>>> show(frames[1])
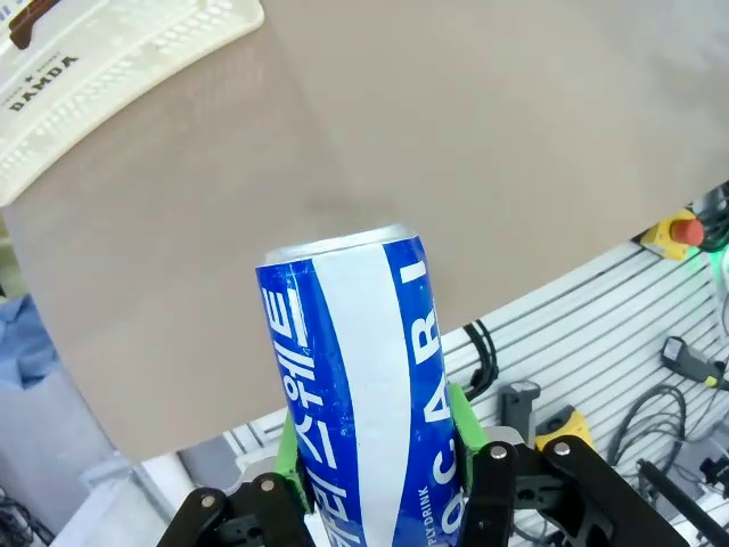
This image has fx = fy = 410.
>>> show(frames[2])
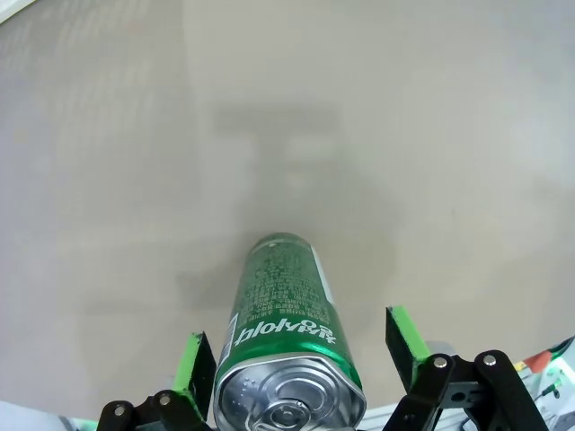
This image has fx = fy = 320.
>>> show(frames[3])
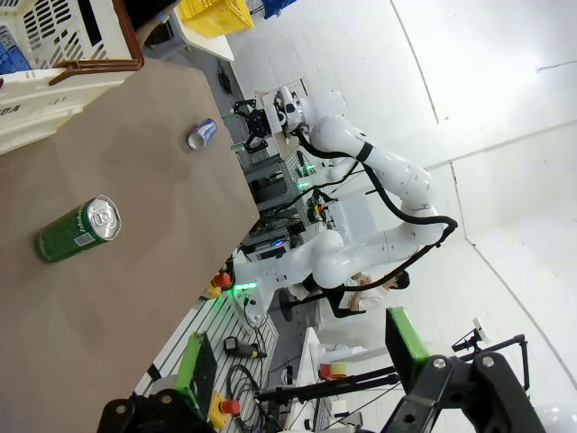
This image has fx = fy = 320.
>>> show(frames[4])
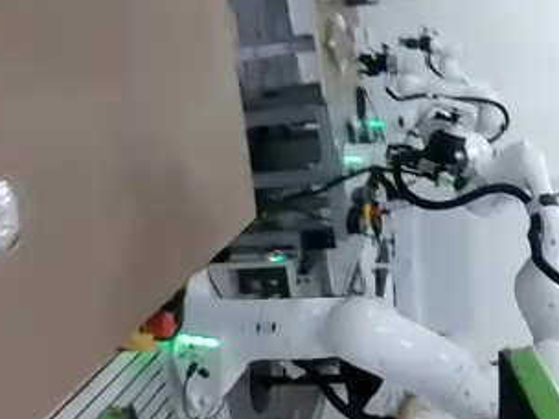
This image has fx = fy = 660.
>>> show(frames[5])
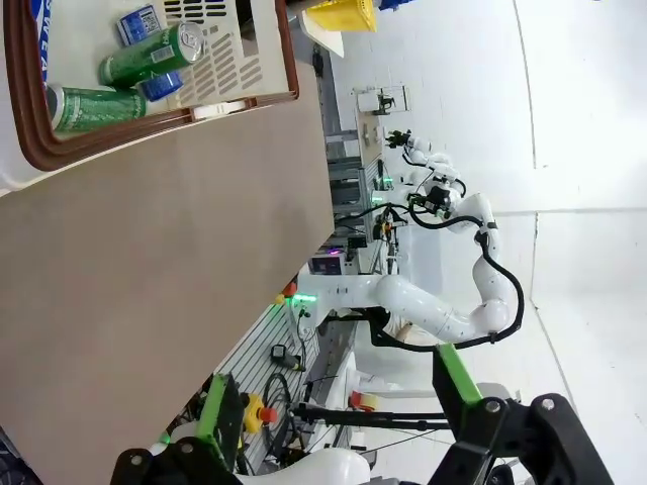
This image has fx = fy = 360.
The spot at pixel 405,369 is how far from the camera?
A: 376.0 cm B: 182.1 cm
A
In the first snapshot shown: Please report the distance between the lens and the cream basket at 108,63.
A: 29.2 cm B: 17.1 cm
A
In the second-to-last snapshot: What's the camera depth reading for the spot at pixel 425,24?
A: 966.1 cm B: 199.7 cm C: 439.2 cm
C
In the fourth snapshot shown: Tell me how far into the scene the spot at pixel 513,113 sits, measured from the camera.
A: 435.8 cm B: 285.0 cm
A
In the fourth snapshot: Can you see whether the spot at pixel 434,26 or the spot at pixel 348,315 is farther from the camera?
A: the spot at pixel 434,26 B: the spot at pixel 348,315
A
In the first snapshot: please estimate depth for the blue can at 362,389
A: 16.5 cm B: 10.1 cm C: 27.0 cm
B
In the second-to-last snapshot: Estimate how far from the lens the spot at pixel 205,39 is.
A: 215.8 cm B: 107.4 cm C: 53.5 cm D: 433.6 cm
B
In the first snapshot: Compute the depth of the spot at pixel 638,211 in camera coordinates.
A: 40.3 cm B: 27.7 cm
A
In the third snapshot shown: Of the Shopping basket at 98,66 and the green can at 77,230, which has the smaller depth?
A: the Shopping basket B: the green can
A
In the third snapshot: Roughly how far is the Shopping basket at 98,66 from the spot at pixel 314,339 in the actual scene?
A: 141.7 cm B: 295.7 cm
A
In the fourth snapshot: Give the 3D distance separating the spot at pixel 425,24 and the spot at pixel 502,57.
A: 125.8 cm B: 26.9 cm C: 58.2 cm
C
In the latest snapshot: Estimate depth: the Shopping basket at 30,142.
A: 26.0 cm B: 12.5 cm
B
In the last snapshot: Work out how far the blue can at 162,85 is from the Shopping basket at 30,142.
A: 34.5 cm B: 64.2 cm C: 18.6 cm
A
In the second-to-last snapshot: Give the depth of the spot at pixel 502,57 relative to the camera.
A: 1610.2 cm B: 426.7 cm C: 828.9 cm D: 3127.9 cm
B
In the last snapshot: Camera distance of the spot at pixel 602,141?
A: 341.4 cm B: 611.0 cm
A
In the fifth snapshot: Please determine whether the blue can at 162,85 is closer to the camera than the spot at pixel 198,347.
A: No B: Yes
B
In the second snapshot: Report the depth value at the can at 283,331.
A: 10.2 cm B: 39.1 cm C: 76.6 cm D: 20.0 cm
A
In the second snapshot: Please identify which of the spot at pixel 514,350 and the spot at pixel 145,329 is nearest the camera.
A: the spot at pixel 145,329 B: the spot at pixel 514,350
A
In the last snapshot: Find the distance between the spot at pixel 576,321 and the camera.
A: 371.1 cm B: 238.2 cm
A
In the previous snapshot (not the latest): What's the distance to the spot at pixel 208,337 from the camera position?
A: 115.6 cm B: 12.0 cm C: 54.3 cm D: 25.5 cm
A
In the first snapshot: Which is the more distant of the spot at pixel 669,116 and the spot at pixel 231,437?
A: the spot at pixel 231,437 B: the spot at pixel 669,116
A
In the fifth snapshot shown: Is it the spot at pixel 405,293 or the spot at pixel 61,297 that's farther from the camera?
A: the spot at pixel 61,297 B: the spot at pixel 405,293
B
